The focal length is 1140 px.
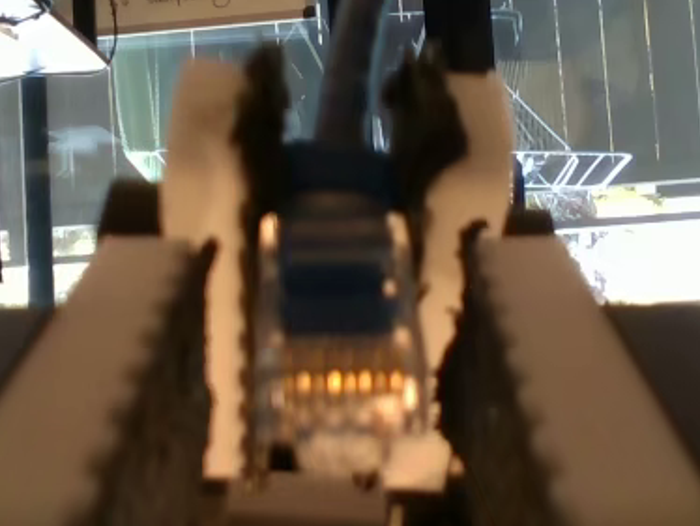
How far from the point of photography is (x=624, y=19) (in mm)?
2524

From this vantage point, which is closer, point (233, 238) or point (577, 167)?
point (233, 238)

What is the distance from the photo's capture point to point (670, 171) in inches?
98.42

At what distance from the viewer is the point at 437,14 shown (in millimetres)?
2351

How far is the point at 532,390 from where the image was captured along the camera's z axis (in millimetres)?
74

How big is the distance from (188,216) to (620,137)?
8.272ft

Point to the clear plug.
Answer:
(334, 364)

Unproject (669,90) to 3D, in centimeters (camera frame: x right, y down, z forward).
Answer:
(69.7, -37.6, 250.2)

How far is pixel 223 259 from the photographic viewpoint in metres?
0.105

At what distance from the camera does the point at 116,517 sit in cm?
6.7

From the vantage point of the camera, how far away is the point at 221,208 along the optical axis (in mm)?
104

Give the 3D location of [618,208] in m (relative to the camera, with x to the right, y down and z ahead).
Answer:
(0.596, -0.120, 2.534)

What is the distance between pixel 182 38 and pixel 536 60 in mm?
786

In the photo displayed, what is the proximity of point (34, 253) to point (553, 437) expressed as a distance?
2.508 metres

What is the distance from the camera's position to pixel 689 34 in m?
2.489

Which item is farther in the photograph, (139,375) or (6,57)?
(6,57)

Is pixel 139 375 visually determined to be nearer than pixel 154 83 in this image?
Yes
